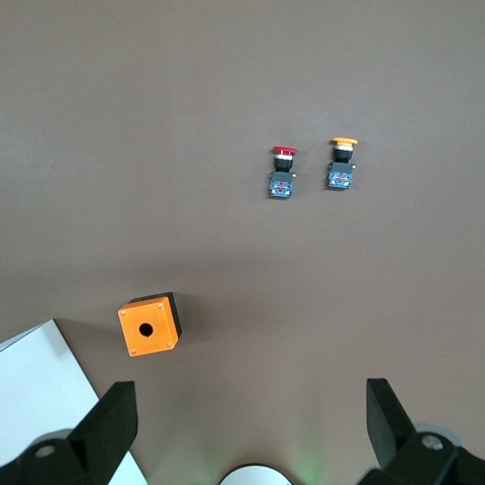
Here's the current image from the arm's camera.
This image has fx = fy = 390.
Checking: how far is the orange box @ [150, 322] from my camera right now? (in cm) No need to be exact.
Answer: about 60 centimetres
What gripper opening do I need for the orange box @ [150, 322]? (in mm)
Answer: about 86 millimetres
